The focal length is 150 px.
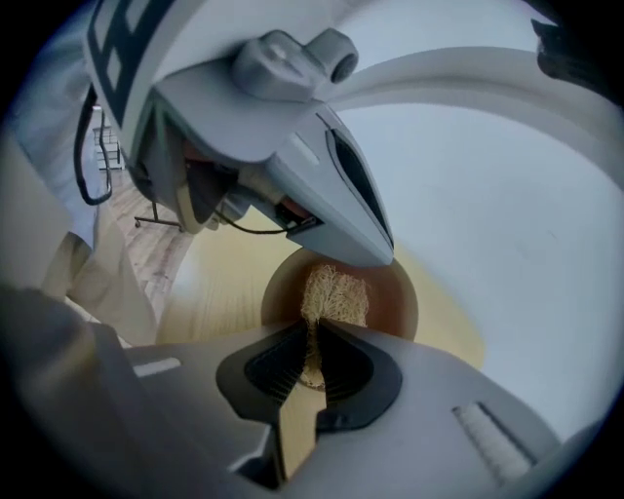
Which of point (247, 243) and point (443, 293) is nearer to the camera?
point (247, 243)

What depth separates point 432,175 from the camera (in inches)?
15.48

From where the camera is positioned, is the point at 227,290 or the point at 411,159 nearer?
the point at 227,290

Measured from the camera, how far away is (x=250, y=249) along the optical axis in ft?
0.684

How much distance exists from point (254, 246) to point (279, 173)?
7.38 inches

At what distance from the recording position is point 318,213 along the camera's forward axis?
0.063 meters

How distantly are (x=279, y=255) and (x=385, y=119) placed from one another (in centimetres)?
84.7

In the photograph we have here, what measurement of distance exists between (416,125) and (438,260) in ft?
1.775

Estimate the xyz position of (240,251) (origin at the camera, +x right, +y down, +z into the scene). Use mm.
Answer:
(-104, 6, 197)

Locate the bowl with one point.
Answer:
[398, 300]

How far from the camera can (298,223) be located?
79 mm

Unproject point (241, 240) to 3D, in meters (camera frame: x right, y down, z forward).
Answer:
(-0.112, -0.012, 0.216)

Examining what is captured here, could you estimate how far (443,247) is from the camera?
0.362 m

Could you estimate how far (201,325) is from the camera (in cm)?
10.7

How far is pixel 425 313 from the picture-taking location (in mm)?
226

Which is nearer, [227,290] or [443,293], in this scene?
[227,290]

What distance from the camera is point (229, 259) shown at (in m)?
0.178

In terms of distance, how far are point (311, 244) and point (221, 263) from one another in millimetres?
143
